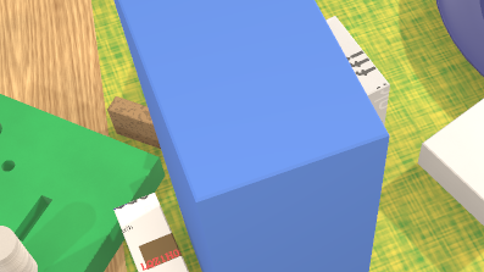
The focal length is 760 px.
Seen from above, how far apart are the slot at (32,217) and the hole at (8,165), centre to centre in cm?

roughly 4.5 centimeters

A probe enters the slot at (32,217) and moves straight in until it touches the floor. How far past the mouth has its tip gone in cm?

roughly 1.1 centimeters

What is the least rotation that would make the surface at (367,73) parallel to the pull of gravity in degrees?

roughly 90 deg

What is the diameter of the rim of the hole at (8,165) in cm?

roughly 0.9 centimeters

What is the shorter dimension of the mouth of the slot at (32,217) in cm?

roughly 0.8 centimeters

